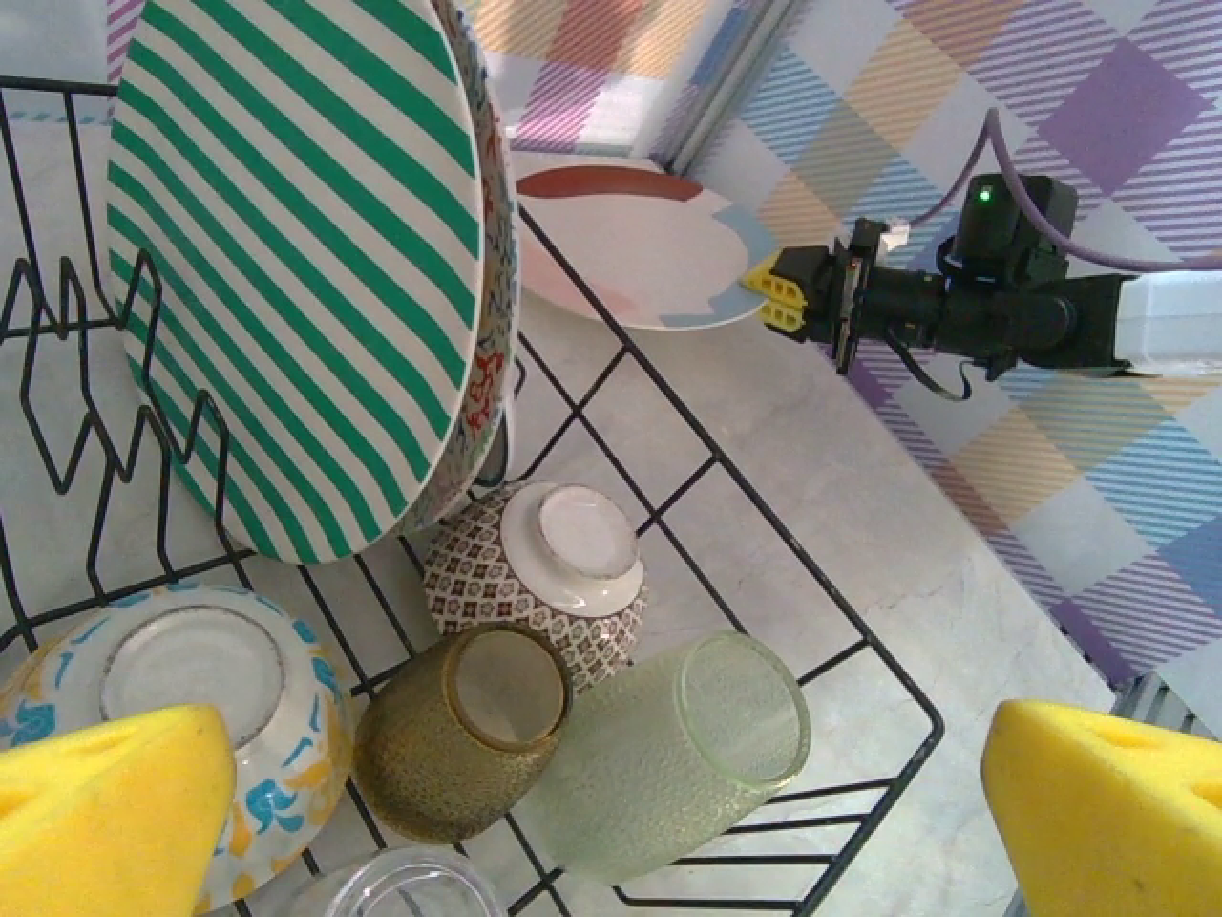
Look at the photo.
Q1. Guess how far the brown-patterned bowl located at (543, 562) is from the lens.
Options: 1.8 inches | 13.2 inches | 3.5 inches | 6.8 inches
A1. 13.2 inches

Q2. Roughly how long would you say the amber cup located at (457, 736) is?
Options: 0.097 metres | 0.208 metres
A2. 0.097 metres

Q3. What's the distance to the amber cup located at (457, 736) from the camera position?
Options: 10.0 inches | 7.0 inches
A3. 10.0 inches

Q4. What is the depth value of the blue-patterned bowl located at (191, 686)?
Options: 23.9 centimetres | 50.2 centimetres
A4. 23.9 centimetres

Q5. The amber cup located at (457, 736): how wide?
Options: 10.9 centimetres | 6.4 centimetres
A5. 6.4 centimetres

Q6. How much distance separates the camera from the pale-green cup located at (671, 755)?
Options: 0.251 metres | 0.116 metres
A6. 0.251 metres

